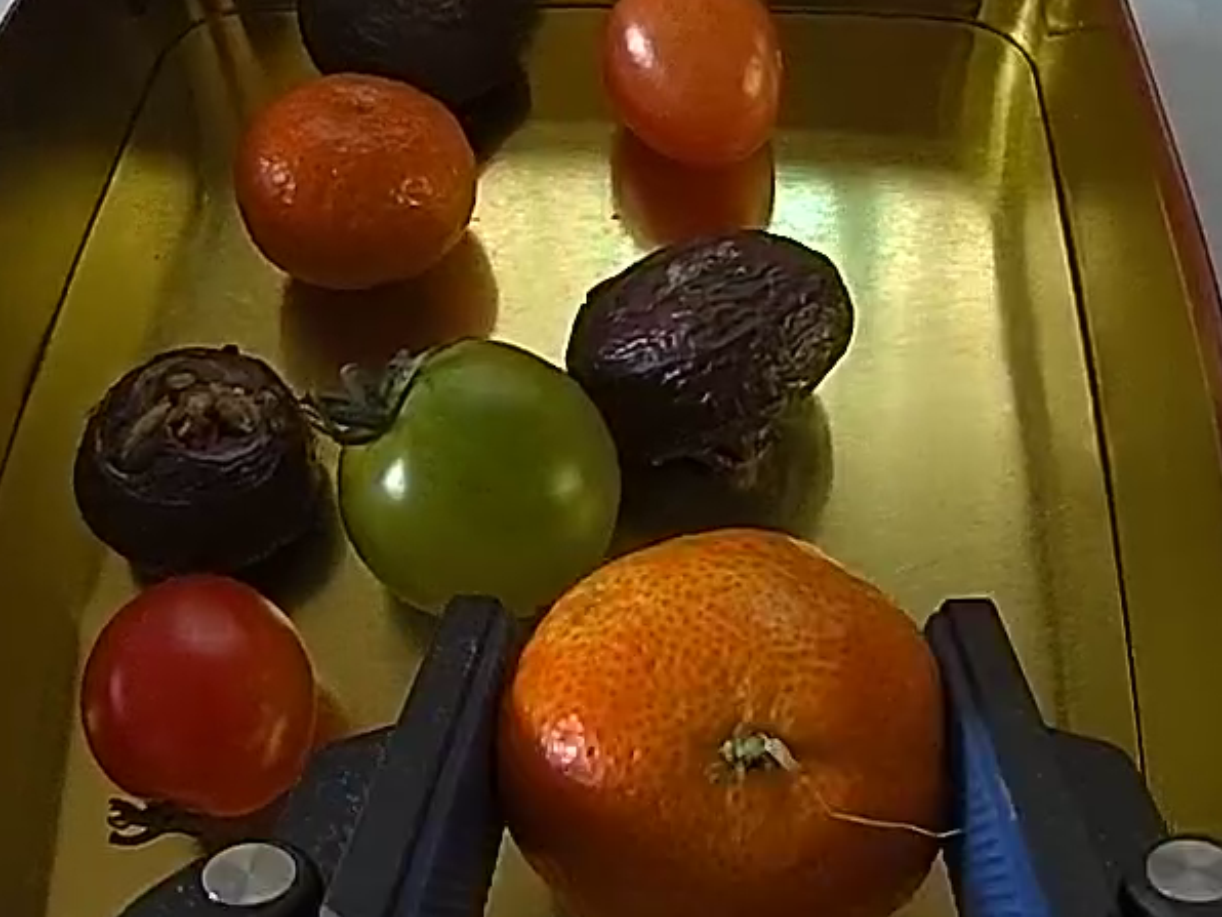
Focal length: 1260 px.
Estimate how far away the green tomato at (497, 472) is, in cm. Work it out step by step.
Real size ~ 3.5 cm
Opposite edges: (385, 585), (581, 389)
Size in the image = sqrt((581 - 385)**2 + (585 - 389)**2) = 277 px
Distance from the camera = focal length * real size / size in the image = 1260 * 3.5 / 277 = 15.9 cm
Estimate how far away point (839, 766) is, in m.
0.09
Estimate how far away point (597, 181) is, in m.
0.22
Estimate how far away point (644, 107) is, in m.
0.21
